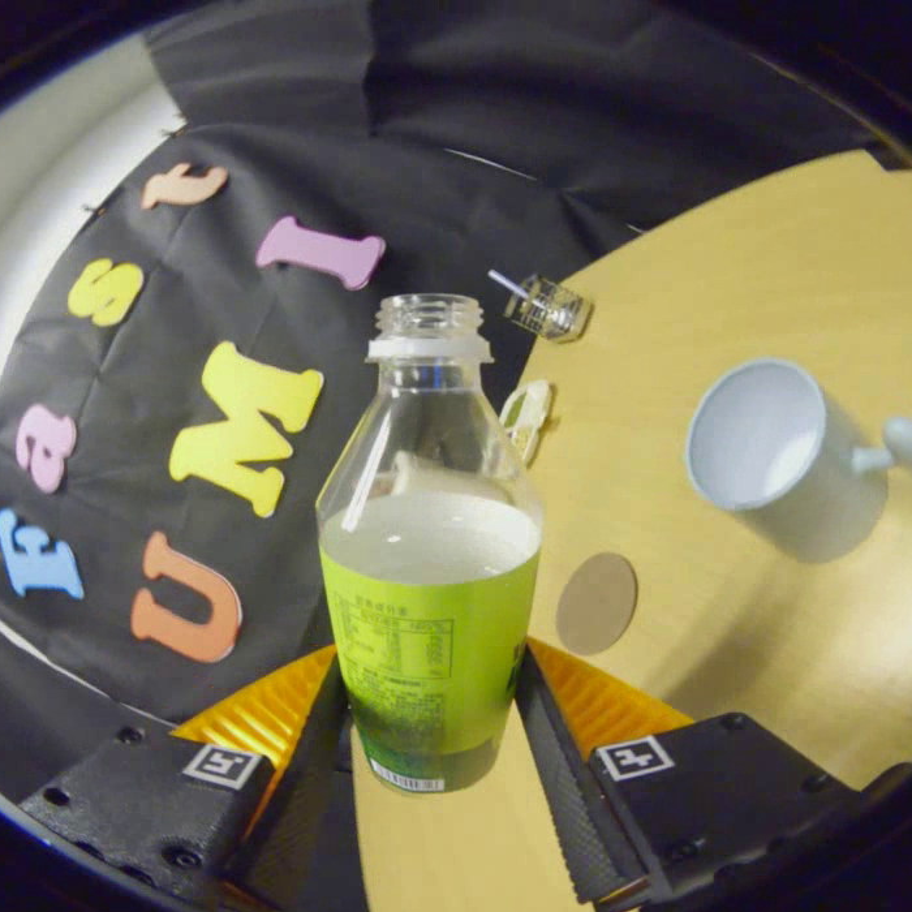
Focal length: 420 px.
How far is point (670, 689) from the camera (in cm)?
21.2
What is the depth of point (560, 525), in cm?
46.5
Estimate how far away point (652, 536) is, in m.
0.312
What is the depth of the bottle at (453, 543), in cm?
10.5
